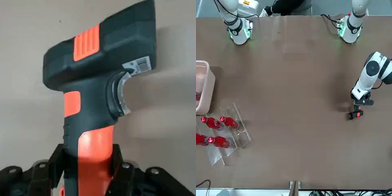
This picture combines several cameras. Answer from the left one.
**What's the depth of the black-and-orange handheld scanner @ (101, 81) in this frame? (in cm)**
12.5

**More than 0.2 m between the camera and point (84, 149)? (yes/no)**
no

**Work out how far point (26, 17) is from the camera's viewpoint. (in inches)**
7.5

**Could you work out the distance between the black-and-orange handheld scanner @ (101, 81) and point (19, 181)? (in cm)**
8.8

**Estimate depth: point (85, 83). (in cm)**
12.9

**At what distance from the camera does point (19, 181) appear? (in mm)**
97

